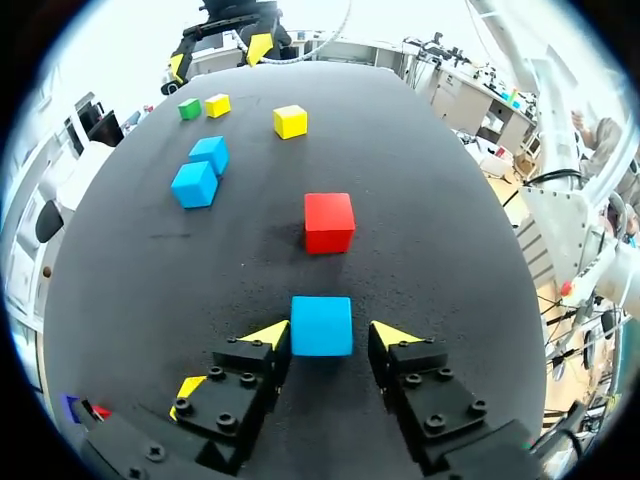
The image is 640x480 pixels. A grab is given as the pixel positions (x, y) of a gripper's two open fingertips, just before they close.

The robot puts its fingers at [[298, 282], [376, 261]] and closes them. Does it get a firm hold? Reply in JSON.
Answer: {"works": false, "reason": "misses"}

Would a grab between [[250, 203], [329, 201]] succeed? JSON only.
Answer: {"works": false, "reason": "slips"}

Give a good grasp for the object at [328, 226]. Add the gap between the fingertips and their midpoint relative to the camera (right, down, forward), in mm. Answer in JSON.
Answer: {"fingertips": [[289, 232], [362, 229]], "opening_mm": 53, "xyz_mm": [-2, -10, 152]}

